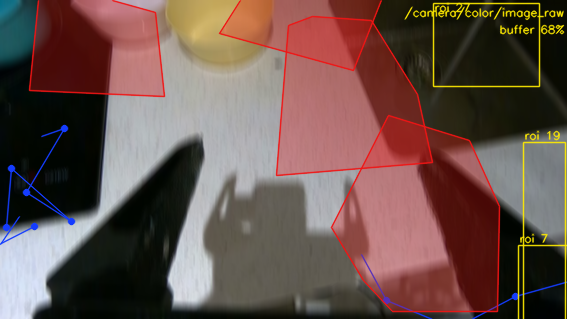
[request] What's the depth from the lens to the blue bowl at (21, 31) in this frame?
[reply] About 12.1 inches.
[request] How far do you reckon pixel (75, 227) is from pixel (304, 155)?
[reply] About 8.8 inches.
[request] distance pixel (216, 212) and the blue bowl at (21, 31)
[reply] About 11.5 inches.
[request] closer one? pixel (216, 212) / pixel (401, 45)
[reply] Pixel (216, 212).
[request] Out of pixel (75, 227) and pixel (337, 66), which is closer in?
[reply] Pixel (75, 227).
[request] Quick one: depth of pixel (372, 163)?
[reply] About 11.4 inches.
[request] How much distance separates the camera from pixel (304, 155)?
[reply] About 11.5 inches.
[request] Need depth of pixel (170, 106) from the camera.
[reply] About 12.5 inches.
